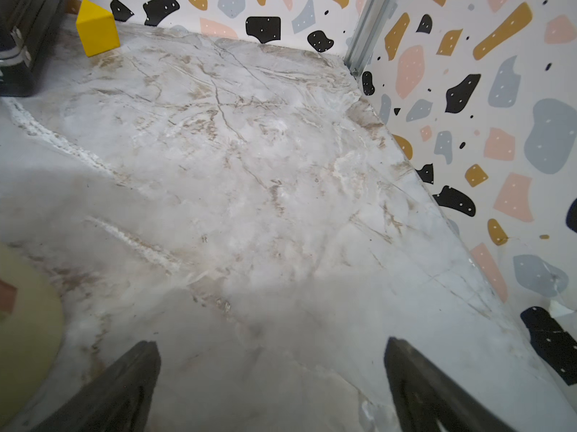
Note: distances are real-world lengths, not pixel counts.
- the spot at (x=496, y=229) → the spot at (x=490, y=84) length: 5.7 in
- estimated depth of the spot at (x=193, y=358): 5.0 in
- the spot at (x=496, y=229) camera range: 10.7 in
- the spot at (x=135, y=384) depth from viewpoint: 3.1 in
